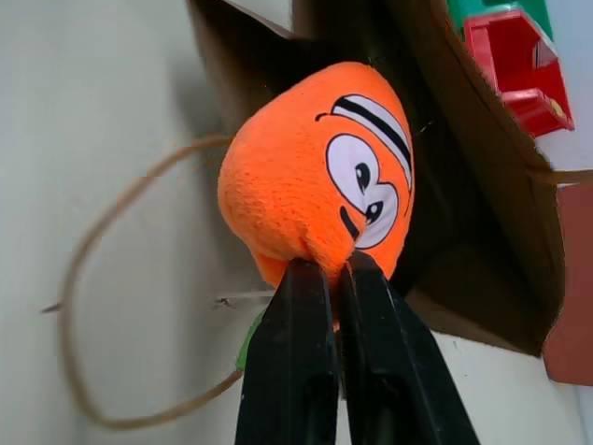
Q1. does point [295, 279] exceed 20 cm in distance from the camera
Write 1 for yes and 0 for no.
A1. 0

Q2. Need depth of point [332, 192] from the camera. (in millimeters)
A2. Depth: 96 mm.

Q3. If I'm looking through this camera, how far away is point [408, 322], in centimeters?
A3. Depth: 6.9 cm.

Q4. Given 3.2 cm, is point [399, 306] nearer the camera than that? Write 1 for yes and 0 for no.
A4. 0

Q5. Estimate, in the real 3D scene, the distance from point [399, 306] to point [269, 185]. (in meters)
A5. Close to 0.040 m.

